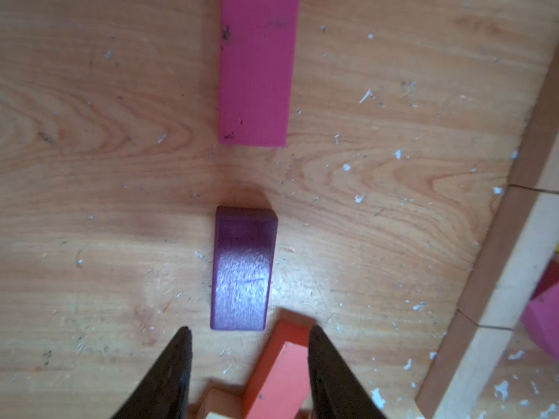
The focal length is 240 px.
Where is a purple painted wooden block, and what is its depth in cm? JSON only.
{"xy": [244, 226], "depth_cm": 10.8}
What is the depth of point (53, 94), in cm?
10.1
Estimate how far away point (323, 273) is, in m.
0.14
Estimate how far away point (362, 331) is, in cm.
14.9
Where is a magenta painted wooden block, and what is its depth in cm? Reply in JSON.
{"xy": [258, 22], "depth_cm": 8.8}
